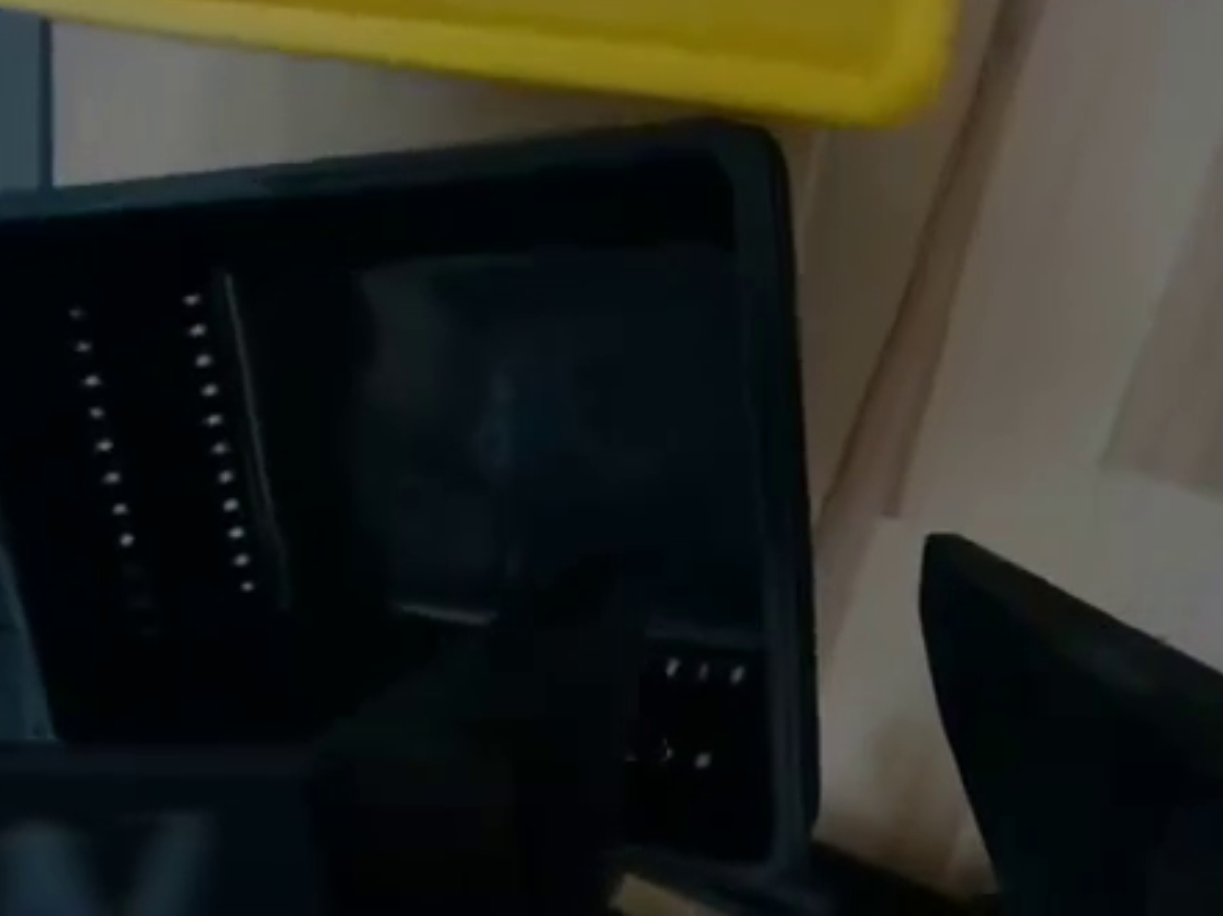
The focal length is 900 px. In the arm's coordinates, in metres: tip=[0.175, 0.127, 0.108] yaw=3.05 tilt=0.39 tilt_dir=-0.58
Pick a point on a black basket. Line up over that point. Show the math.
Black basket: pixel (380, 446)
Where the gripper would land: (929, 422)
Offset right in the image ≈ -0.145 m
Offset up in the image ≈ -0.010 m
Image right, in the arm's axes = (cos(yaw), sin(yaw)) = (cos(3.05), sin(3.05)) = (-0.996, 0.091)
Image up, in the arm's axes = (-sin(yaw), cos(yaw)) = (-0.091, -0.996)
Move = offset right × image right + offset up × image up = -0.145 × (-0.996, 0.091) + (-0.010) × (-0.091, -0.996) = (0.145, -0.003) m
Goal = tip + move = (0.175, 0.127) + (0.145, -0.003) = (0.320, 0.124) m
Length of the move = √(0.145² + (-0.003)²) = 0.145 m
Lined up before moving (within 0.02 m)? 0.145 ≥ 0.02, so no
